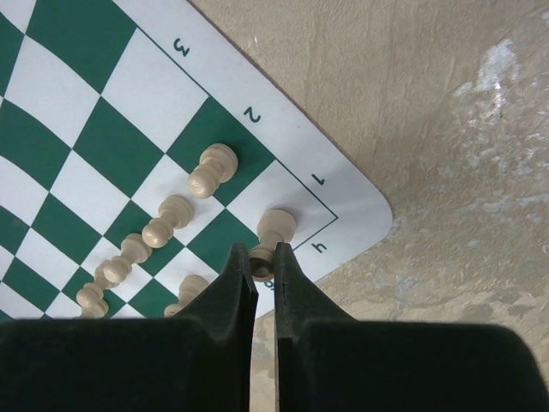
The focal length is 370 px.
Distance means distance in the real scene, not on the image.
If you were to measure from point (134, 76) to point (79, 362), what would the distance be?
145 millimetres

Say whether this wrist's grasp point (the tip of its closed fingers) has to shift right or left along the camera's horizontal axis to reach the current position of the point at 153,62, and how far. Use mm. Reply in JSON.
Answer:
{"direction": "left", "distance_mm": 44}

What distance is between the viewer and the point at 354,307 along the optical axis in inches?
7.45

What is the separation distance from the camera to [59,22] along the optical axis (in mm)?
149

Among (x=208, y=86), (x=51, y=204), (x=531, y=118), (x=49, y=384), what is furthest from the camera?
(x=51, y=204)

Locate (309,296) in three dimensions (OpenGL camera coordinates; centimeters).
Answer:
(0.8, -2.2, -9.0)

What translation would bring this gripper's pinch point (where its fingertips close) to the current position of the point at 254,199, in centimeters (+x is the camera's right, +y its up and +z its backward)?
(-0.5, 2.1, -2.0)

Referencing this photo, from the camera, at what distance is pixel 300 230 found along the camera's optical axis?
17.2cm

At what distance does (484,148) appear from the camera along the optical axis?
0.135 meters

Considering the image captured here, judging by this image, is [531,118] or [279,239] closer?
[531,118]

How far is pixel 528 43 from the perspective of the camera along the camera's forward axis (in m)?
0.116

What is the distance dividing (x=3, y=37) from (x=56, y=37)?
28 millimetres

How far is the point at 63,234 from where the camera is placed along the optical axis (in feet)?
0.706

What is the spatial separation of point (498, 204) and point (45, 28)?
0.195 meters

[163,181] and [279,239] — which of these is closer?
[279,239]

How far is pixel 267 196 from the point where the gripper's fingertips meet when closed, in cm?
2.8

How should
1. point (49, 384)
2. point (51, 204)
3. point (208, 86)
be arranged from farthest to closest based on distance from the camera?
point (51, 204) → point (208, 86) → point (49, 384)

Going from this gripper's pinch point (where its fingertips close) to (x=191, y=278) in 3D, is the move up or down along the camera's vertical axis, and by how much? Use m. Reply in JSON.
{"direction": "down", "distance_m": 0.022}

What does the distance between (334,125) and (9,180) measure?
182mm

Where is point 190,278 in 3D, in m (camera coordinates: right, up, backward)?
(-0.046, -0.040, -0.205)

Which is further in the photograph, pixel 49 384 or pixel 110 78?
pixel 110 78

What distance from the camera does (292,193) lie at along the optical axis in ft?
0.535

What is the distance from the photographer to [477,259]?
158 mm

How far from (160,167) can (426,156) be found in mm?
115

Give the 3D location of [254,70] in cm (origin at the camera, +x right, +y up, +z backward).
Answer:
(-0.8, 5.1, -14.0)

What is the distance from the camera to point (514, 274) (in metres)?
0.157

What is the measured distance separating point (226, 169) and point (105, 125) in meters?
0.062
